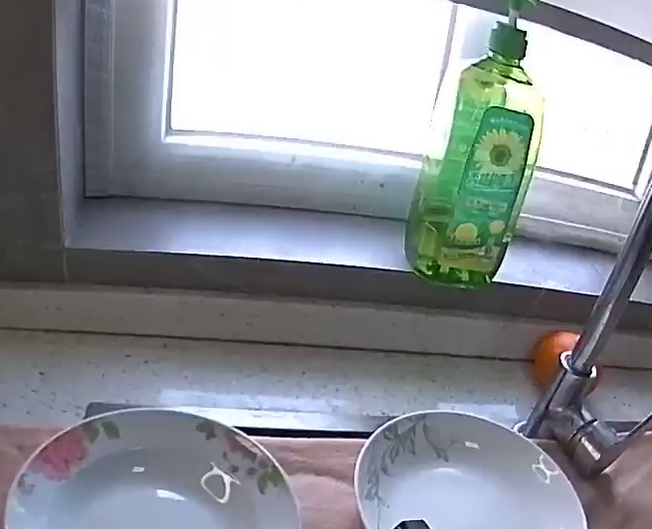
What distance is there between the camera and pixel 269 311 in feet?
1.882

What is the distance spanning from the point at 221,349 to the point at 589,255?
1.570 ft

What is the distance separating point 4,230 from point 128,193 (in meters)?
0.153

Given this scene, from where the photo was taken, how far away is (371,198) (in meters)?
0.675

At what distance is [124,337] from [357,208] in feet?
0.944

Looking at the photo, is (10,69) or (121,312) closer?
(10,69)

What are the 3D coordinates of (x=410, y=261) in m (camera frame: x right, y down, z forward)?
(0.084, -0.005, 0.602)

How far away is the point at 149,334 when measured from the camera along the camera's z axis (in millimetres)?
563

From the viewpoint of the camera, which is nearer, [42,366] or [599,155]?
[42,366]

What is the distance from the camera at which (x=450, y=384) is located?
0.595m

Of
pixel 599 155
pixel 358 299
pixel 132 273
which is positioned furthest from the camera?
pixel 599 155

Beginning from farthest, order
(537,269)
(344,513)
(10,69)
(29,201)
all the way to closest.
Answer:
(537,269), (29,201), (10,69), (344,513)

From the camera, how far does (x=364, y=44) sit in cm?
62.0

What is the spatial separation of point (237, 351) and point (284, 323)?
0.052 m

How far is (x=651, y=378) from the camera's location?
2.237 ft

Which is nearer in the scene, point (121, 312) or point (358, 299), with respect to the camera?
point (121, 312)

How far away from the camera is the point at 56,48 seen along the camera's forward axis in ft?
1.409

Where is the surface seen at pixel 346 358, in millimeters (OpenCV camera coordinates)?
(21, 91, 598)

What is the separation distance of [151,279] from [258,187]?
6.37 inches

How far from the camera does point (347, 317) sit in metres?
0.591

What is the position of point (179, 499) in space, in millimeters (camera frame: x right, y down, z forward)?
(-93, 154, 371)

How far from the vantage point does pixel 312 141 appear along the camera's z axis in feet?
2.167

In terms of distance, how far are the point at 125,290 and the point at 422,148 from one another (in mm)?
367
